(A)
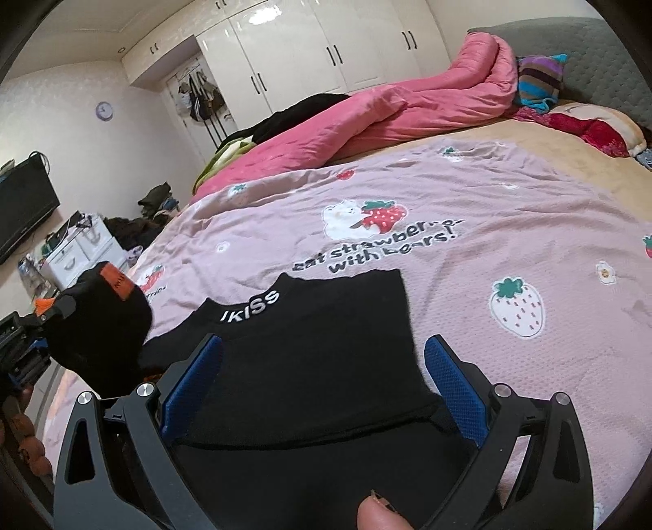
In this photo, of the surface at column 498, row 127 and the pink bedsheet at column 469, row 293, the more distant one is the surface at column 498, row 127.
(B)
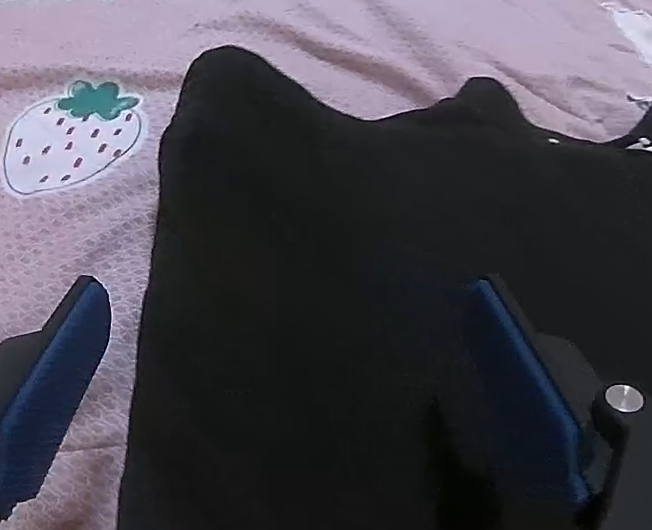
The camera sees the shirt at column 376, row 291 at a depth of 180 mm.
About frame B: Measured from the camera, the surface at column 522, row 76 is 313 mm away.
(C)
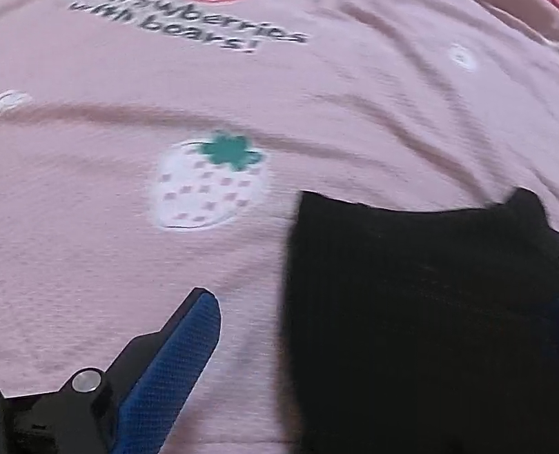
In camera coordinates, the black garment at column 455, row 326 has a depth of 190 mm.
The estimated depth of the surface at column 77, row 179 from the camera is 213 mm.
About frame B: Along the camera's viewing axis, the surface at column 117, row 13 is 277 mm out.
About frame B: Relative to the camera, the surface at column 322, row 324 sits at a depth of 167 mm.
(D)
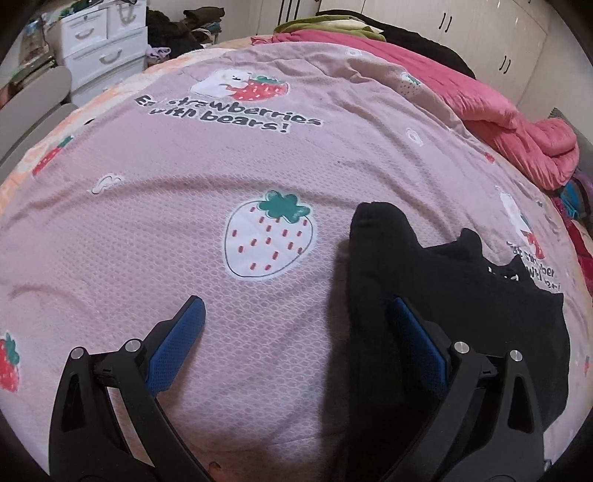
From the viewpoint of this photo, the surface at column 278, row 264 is 142 mm away.
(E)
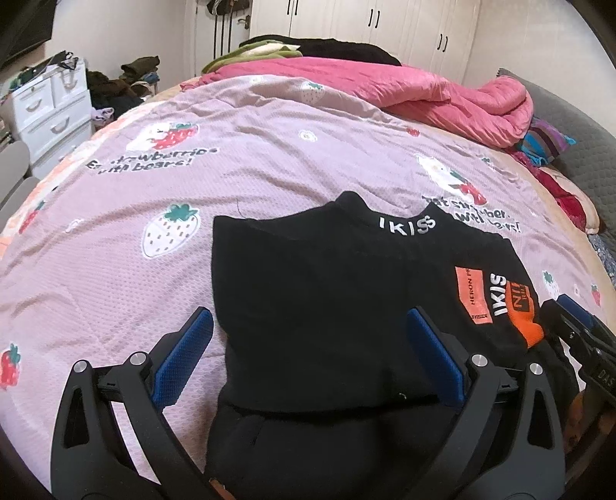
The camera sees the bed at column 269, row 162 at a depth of 310 mm.
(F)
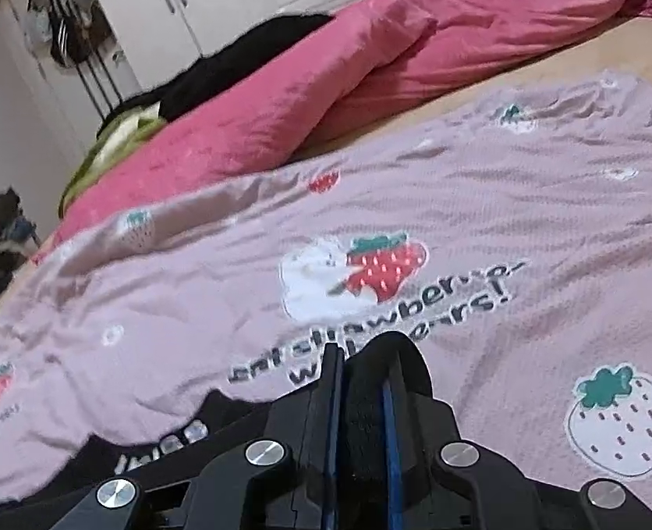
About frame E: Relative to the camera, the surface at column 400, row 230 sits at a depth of 258 mm.
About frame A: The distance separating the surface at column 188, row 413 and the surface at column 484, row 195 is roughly 448 mm.
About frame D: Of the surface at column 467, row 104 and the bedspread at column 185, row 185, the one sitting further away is the surface at column 467, row 104.
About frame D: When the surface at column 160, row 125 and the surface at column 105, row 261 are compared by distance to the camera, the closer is the surface at column 105, row 261.
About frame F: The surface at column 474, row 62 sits 823 mm from the camera.
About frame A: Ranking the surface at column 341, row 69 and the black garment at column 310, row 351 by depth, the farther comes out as the surface at column 341, row 69.
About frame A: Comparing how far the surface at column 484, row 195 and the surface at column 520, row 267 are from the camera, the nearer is the surface at column 520, row 267.
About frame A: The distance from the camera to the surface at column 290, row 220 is 506 mm.
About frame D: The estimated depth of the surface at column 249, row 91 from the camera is 279 mm.
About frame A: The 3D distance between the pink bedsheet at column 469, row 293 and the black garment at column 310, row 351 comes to 173 mm.
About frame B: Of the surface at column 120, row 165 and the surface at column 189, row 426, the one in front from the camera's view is the surface at column 189, row 426.
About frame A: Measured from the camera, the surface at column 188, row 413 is 70 mm away.
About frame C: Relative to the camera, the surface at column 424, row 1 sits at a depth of 406 mm.
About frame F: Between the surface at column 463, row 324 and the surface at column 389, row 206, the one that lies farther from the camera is the surface at column 389, row 206.
